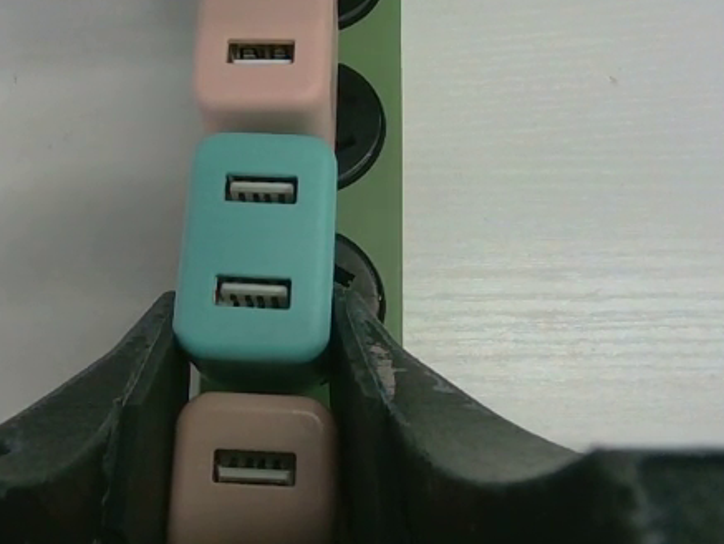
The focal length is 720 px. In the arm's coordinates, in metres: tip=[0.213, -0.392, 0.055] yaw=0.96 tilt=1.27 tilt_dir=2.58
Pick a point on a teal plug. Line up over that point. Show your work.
Teal plug: pixel (260, 206)
Going straight down, the gripper lands at: (260, 305)
Offset right in the image: about 0.005 m
Offset up in the image: about 0.008 m
Image right, in the arm's axes = (cos(yaw), sin(yaw)) = (cos(0.96), sin(0.96)) = (0.574, 0.819)
Image up, in the arm's axes = (-sin(yaw), cos(yaw)) = (-0.819, 0.574)
Move = offset right * image right + offset up * image up = 0.005 * (0.574, 0.819) + 0.008 * (-0.819, 0.574) = (-0.004, 0.009) m
Target = tip + move = (0.213, -0.392) + (-0.004, 0.009) = (0.209, -0.383) m
Distance to move = sqrt((-0.004)^2 + 0.009^2) = 0.010 m
Lined up already (within 0.02 m)? 0.010 < 0.02, so yes
